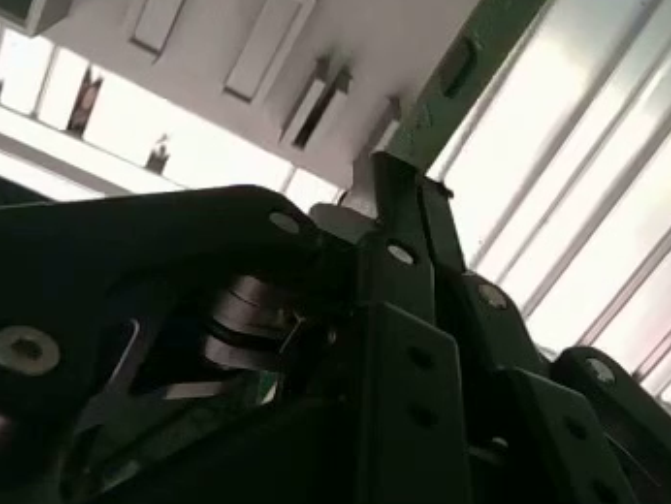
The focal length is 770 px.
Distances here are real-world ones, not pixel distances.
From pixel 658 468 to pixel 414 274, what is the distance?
0.150ft

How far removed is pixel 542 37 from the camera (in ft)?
1.074

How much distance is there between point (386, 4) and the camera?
1.037 feet

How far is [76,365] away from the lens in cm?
7.6

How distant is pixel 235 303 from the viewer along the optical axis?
0.371 ft

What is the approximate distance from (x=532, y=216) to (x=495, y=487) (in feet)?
0.961

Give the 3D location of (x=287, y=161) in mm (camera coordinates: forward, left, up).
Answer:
(353, 22, 41)

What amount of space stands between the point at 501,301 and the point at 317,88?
19.8 centimetres

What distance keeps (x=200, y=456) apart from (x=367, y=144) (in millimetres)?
279

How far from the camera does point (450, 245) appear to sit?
14.4 cm

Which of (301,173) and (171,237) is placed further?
(301,173)

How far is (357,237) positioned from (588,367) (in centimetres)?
4.4

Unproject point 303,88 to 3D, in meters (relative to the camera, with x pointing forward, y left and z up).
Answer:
(0.334, 0.014, 0.071)

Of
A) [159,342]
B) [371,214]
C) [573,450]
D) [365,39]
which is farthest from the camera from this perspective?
[365,39]

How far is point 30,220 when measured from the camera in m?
0.091

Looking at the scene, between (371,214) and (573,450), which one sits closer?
(573,450)

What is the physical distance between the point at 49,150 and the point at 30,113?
19mm

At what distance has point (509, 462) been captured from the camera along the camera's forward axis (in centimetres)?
9.6

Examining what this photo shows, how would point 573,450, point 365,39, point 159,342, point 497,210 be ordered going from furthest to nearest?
point 497,210, point 365,39, point 159,342, point 573,450

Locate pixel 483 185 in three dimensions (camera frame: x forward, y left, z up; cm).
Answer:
(36.4, -7.0, 3.2)

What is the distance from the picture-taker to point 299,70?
33.0 centimetres

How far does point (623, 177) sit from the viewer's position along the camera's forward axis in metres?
0.359

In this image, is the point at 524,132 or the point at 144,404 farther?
the point at 524,132
